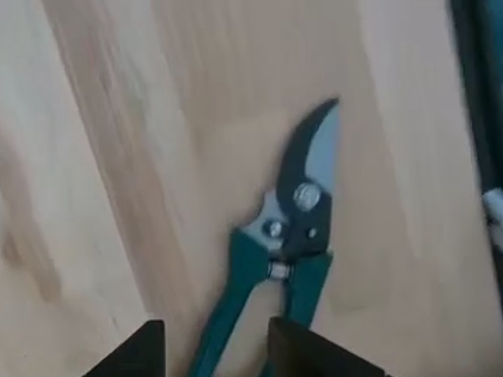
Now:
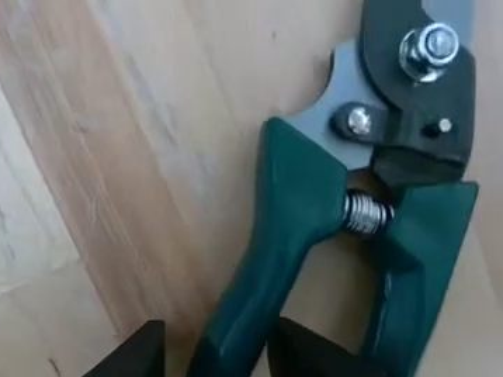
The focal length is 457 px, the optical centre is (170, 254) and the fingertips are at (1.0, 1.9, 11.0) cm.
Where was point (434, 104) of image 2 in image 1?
[309, 221]
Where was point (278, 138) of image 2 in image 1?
[237, 238]
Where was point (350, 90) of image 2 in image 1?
[272, 213]
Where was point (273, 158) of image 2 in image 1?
[234, 246]
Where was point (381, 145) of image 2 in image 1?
[287, 239]
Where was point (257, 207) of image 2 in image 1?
[227, 268]
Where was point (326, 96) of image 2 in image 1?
[261, 216]
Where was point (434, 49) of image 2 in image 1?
[308, 197]
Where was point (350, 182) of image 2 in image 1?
[272, 254]
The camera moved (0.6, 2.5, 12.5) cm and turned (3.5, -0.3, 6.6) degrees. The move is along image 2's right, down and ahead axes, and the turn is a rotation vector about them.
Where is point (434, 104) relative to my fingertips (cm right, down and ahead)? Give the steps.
Match in image 1: (309, 221)
Lens distortion: small
Without the rotation = (309, 221) rotated by (-3.5, 0.3, -6.6) degrees = (308, 233)
Parallax in y = 233 - 104 = 129 px
Pixels from centre = 233 - 254 = -21 px
Depth = (focal length × move down - pixels from centre × move ahead) / parallax = (457 × 2.5 - (-21) × 12.5) / 129 = (1142.5 - (-262.5)) / 129 = 1405 / 129 = 10.9 cm
Right of the camera = (x - centre x) × depth / focal length = (434 - 170) × 10.9 / 457 = 6.3 cm
Down from the camera = (y - centre y) × depth / focal length = (104 - 254) × 10.9 / 457 = -3.6 cm
From the fingertips = (right, down, depth) - fingertips = (6.3, -3.6, 10.9) - (1.0, 1.9, 11.0) = (5.3, -5.5, -0.1) cm
Would the fingertips close on that exact spot? no
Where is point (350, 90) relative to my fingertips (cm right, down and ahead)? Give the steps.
Match in image 1: (272, 213)
Lens distortion: small
Without the rotation = (272, 213) rotated by (-3.5, 0.3, -6.6) degrees = (270, 229)
Parallax in y = 229 - 90 = 139 px
Pixels from centre = 229 - 254 = -25 px
Depth = (focal length × move down - pixels from centre × move ahead) / parallax = (457 × 2.5 - (-25) × 12.5) / 139 = (1142.5 - (-312.5)) / 139 = 1455 / 139 = 10.5 cm
Right of the camera = (x - centre x) × depth / focal length = (350 - 170) × 10.5 / 457 = 4.1 cm
Down from the camera = (y - centre y) × depth / focal length = (90 - 254) × 10.5 / 457 = -3.8 cm
From the fingertips = (right, down, depth) - fingertips = (4.1, -3.8, 10.5) - (1.0, 1.9, 11.0) = (3.1, -5.7, -0.5) cm
Would the fingertips close on that exact spot? no
